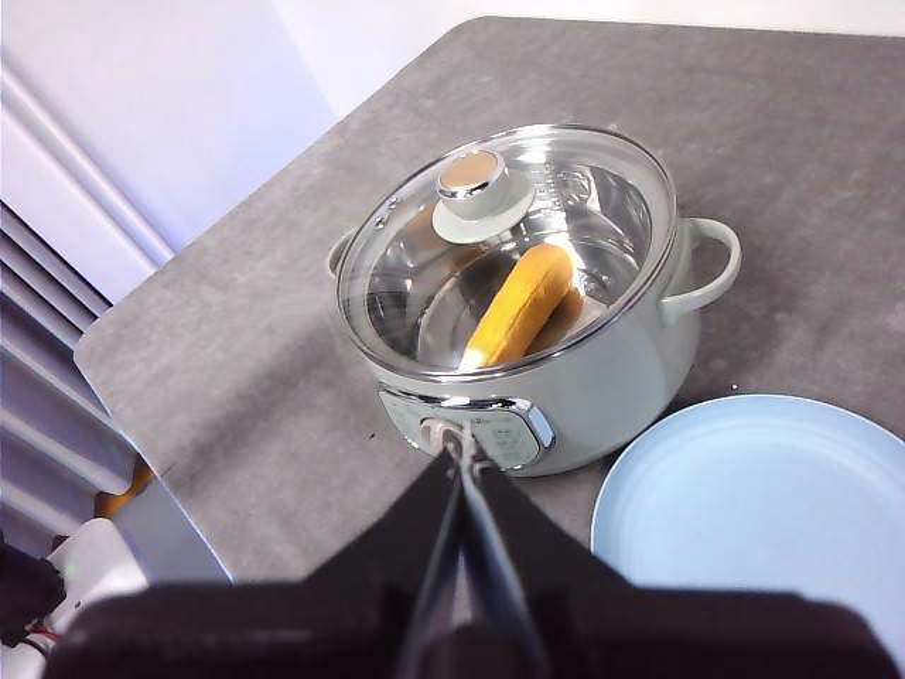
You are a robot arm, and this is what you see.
How far is the light-blue plate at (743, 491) from where the fingertips are? No need to be exact. -> It measures 329 millimeters.
